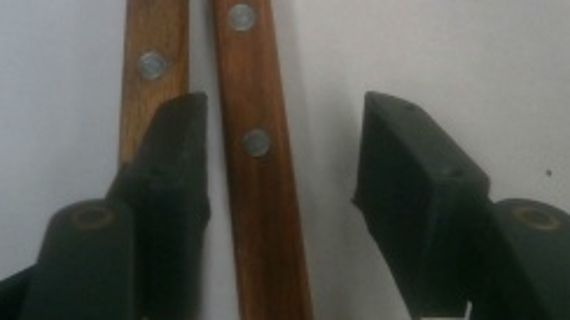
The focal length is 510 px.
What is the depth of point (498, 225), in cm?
6.6
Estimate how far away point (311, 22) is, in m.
0.122
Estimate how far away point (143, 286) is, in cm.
6.8
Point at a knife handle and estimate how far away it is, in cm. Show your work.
Pixel: (269, 258)
Opposite edges: (230, 182), (293, 175)
Span in the image = sqrt((293 - 230)^2 + (182 - 175)^2) = 63 px
True span ≈ 1.4 cm
Depth = focal length * true span / span in the image = 510 * 1.4 / 63 = 11.3 cm
